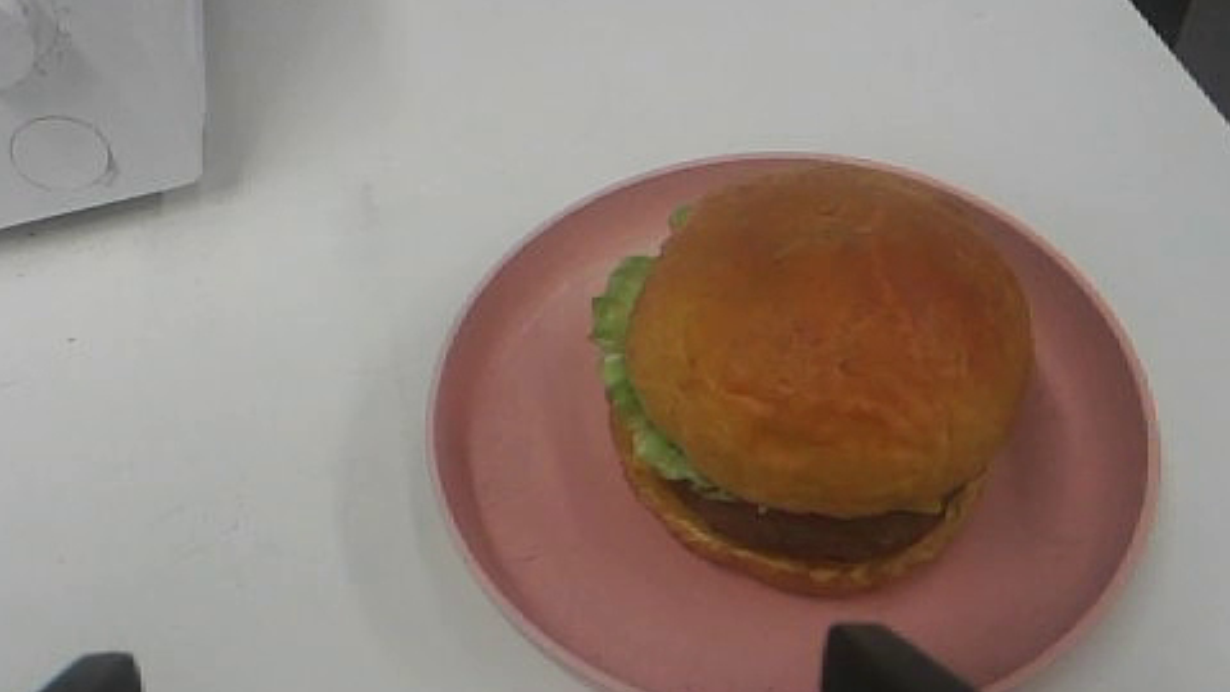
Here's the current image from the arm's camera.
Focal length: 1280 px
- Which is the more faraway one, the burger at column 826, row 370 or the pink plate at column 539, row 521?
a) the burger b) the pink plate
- b
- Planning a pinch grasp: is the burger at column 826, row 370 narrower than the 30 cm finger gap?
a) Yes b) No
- a
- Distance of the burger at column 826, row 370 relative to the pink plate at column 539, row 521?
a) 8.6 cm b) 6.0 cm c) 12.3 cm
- c
